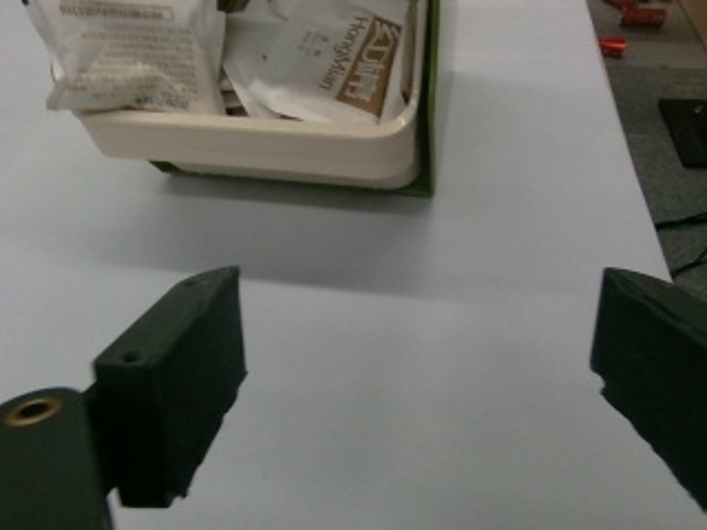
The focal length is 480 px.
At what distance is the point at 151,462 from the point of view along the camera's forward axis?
69mm

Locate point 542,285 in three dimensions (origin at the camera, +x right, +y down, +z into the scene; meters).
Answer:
(0.075, 0.008, 0.187)

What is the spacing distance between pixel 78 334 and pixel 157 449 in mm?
151

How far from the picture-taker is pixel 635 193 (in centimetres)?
21.4

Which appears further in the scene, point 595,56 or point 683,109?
point 683,109

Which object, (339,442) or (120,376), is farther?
(339,442)

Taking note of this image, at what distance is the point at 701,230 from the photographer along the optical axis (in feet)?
3.460

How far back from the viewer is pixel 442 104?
27.3cm

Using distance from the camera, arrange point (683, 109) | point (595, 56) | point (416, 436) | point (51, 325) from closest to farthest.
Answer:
point (416, 436)
point (51, 325)
point (595, 56)
point (683, 109)

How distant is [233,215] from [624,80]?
64.32 inches

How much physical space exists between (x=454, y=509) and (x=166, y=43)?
175 mm

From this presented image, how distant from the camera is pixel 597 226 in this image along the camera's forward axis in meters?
0.204

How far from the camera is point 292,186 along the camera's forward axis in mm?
240

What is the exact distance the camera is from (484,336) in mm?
176

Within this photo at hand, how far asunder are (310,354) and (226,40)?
11.6cm

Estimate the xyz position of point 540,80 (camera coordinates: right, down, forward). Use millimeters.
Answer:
(111, -110, 279)

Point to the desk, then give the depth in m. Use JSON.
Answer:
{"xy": [78, 255], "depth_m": 0.224}

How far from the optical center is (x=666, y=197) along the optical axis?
3.708 feet

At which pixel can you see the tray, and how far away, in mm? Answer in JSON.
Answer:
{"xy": [266, 142], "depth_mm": 165}
